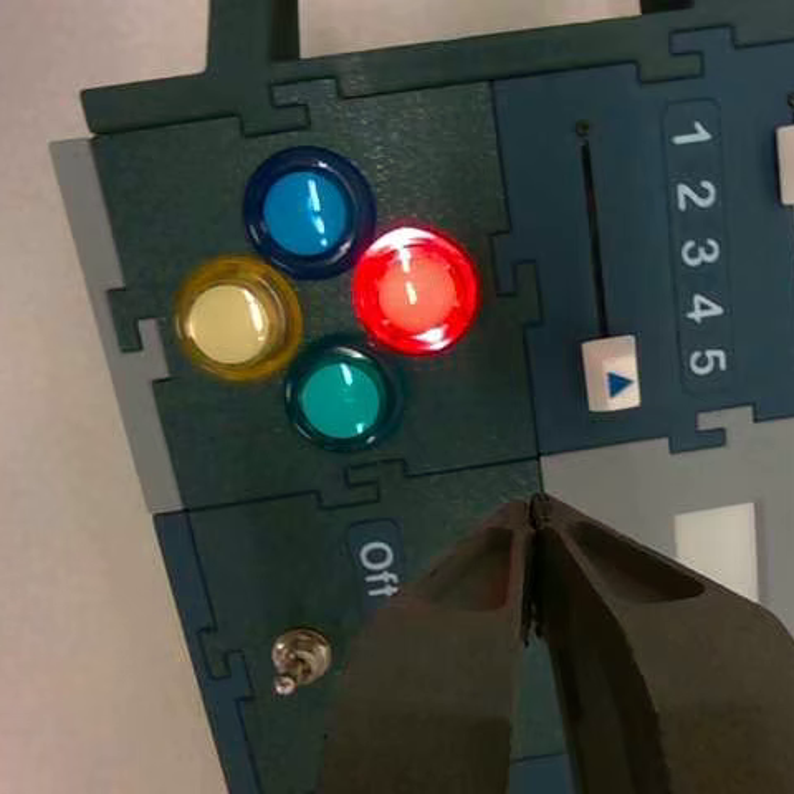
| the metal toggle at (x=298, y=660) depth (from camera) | 209 mm. |
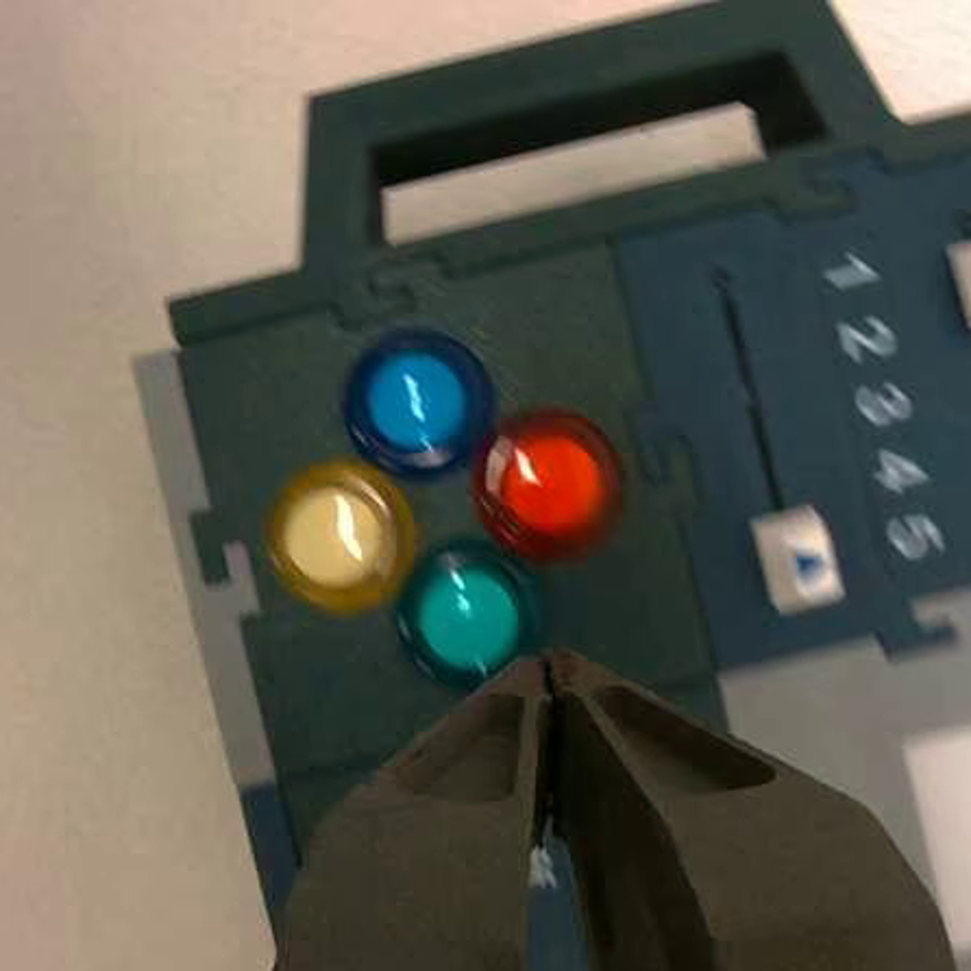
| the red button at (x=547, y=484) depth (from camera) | 199 mm. |
